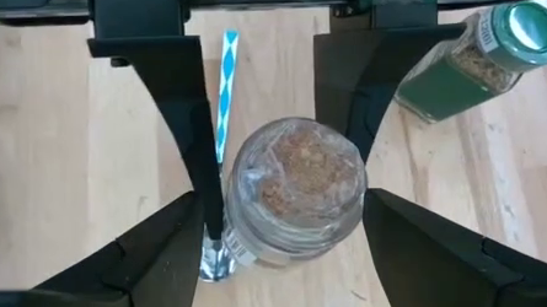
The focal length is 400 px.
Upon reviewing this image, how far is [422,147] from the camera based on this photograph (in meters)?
0.317

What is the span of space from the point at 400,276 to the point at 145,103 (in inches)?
9.02

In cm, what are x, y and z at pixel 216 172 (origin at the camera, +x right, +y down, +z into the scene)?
(-1.9, 0.6, 13.0)

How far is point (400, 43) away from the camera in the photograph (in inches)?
4.65

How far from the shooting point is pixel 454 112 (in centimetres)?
29.2

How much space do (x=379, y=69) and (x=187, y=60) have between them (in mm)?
60

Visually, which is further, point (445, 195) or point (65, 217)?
point (445, 195)

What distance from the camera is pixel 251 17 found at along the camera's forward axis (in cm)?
30.6

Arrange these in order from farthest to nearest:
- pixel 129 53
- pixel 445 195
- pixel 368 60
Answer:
pixel 445 195
pixel 368 60
pixel 129 53

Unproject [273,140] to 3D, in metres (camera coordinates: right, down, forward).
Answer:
(0.000, -0.004, 0.110)

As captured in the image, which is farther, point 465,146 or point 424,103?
point 465,146

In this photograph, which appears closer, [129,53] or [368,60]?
[129,53]

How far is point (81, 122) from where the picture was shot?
0.867 feet

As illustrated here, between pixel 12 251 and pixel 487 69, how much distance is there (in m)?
0.310

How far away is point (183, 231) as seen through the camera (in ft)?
0.271

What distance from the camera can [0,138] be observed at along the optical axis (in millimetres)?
251

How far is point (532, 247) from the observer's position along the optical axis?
12.62 inches

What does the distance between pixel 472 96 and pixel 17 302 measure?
28.1 cm

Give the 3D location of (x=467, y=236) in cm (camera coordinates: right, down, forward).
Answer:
(3.6, 1.6, 7.8)

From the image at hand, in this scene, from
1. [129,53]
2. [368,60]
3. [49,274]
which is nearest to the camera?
[129,53]

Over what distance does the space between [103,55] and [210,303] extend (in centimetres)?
20.5

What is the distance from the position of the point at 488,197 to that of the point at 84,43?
326 mm

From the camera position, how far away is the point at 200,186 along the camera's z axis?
130mm
